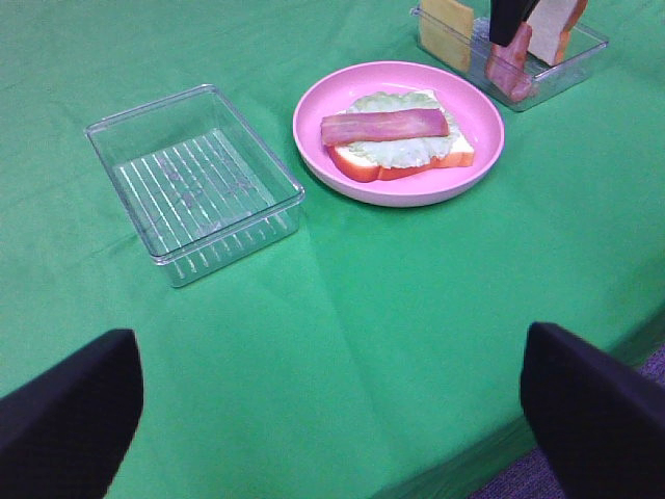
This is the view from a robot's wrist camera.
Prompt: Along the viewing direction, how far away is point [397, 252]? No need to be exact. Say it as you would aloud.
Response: forty-five centimetres

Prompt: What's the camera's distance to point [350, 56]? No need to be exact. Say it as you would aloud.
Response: sixty-five centimetres

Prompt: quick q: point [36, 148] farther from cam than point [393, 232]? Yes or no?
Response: yes

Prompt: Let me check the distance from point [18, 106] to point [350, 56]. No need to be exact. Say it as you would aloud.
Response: thirty-nine centimetres

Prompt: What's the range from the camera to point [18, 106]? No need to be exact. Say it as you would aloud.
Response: fifty-eight centimetres

